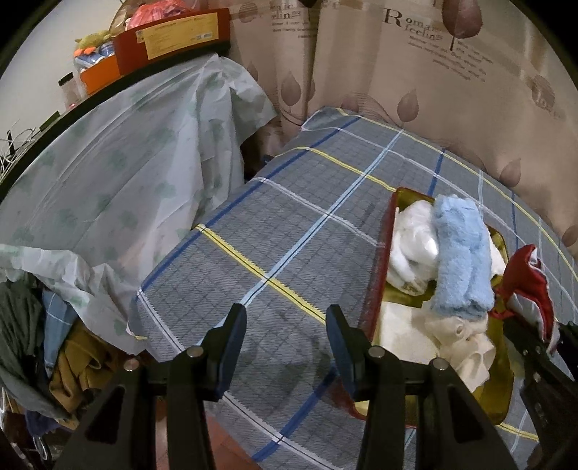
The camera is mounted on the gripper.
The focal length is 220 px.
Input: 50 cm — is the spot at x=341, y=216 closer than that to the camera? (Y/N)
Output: Y
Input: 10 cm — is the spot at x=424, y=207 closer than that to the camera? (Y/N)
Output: N
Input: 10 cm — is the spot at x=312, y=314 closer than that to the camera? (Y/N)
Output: N
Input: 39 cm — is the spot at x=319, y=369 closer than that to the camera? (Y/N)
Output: Y
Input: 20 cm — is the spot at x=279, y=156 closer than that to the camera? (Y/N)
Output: N
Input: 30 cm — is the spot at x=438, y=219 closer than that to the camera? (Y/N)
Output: Y
